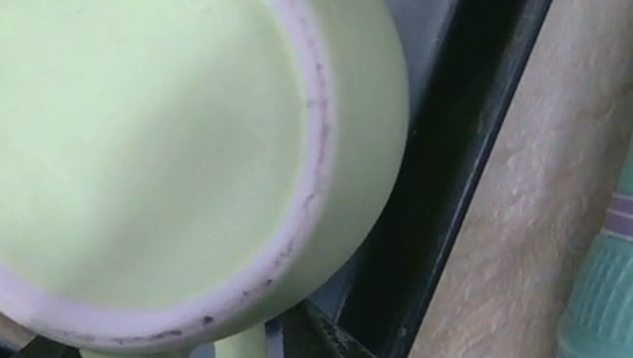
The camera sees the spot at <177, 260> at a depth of 8.0 cm.
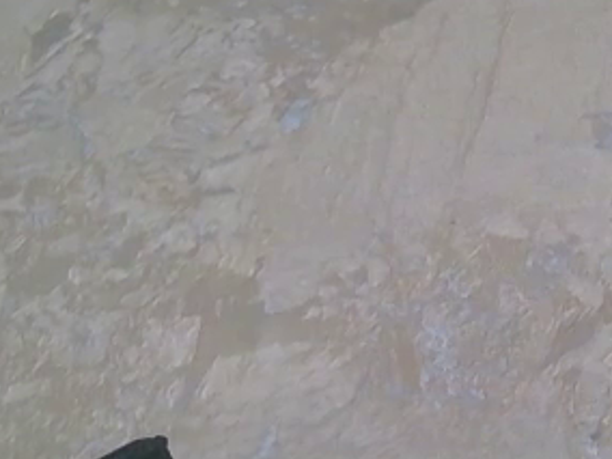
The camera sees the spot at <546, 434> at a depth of 23.7 cm.
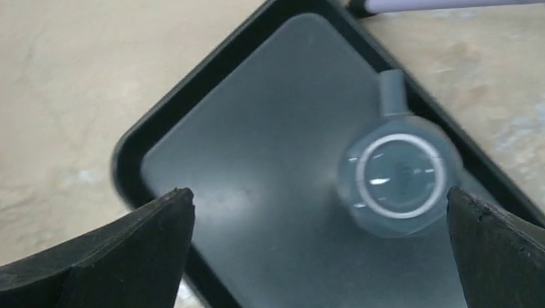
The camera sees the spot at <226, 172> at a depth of 38.1 cm.
